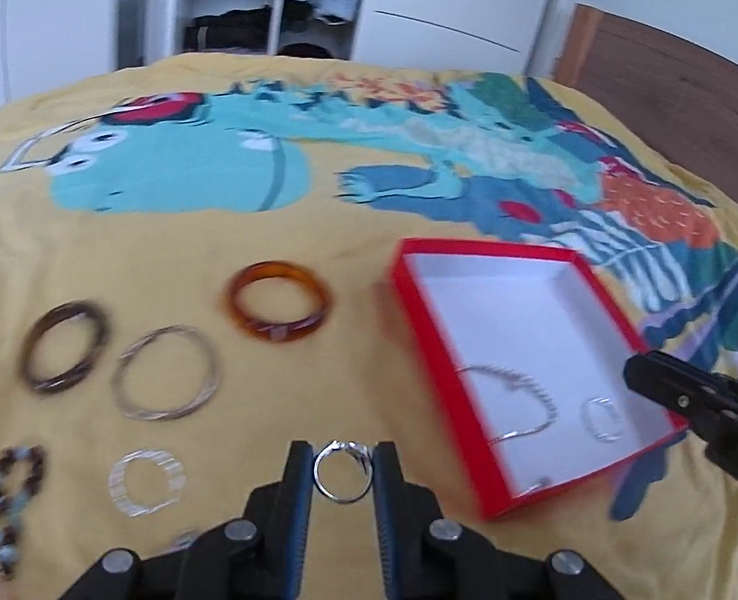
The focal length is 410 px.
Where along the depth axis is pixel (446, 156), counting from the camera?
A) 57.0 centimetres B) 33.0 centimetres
A
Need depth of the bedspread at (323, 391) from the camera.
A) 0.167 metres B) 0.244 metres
B
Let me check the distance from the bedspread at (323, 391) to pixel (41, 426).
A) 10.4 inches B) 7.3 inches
B
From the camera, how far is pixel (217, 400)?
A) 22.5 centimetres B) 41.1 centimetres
A
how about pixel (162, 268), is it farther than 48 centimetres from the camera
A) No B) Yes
A
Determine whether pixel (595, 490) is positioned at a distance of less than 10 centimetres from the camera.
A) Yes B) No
B
